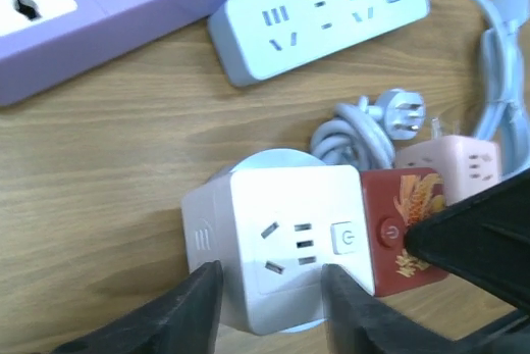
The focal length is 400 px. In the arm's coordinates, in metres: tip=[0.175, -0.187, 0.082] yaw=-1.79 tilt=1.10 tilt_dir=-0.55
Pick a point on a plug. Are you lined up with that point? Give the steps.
Plug: at (275, 223)
Where the gripper would land if it went straight down: (272, 270)
Offset right in the picture: about -0.004 m
Offset up in the picture: about 0.017 m
Picture right, in the arm's axes = (cos(yaw), sin(yaw)) = (cos(-1.79), sin(-1.79)) = (-0.217, -0.976)
Picture up, in the arm's axes = (-sin(yaw), cos(yaw)) = (0.976, -0.217)
Move = offset right * picture right + offset up * picture up = -0.004 * (-0.217, -0.976) + 0.017 * (0.976, -0.217) = (0.017, 0.000) m
New position = tip + move = (0.175, -0.187) + (0.017, 0.000) = (0.192, -0.187) m
Length of the move = sqrt(0.017^2 + 0.000^2) = 0.017 m
Lined up (within 0.02 m)? 0.017 < 0.02, so yes
